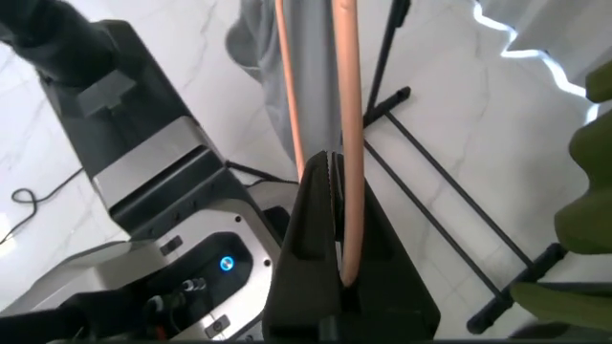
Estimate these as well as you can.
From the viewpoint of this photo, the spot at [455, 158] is 1.09 metres away.
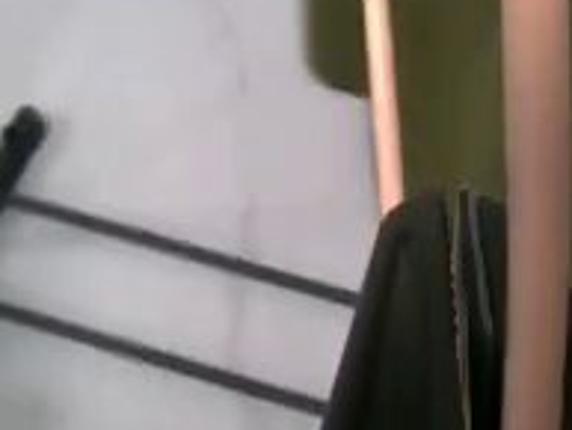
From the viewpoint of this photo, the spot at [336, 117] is 1.32 metres away.
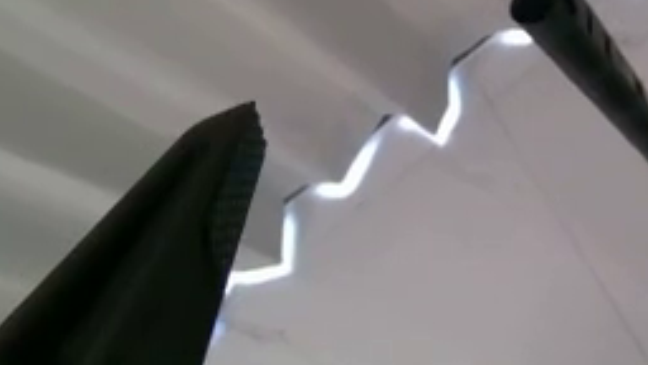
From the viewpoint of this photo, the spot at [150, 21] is 1.16 metres away.
